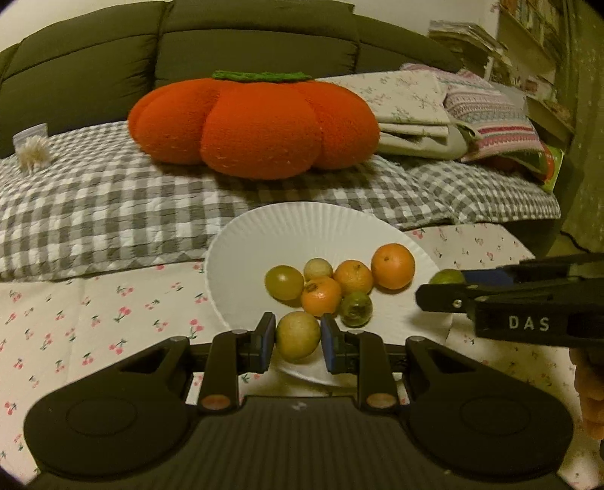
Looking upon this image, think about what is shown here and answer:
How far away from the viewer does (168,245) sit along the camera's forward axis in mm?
253

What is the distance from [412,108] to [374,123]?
23.7cm

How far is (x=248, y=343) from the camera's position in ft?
0.356

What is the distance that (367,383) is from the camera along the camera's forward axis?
69 millimetres

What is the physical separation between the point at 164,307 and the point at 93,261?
9.6 centimetres

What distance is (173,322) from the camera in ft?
0.682

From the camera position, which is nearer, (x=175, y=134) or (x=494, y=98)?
(x=175, y=134)

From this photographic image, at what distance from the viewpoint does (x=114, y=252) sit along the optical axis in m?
0.234

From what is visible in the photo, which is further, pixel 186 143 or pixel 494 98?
pixel 494 98

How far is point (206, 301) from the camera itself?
0.227m

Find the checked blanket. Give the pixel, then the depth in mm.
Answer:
(94, 211), 234 mm

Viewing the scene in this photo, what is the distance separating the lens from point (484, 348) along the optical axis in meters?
0.214

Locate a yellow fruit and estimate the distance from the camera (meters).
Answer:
(298, 336), 0.140 meters

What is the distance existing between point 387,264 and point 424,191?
224 millimetres

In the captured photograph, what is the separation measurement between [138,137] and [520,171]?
0.873 metres

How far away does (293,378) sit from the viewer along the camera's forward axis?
18.3 cm

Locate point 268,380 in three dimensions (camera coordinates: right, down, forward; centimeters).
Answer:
(-2.0, 8.8, 17.9)

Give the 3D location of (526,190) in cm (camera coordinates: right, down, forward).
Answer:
(56.4, -15.5, 51.3)

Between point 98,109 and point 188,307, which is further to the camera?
point 98,109
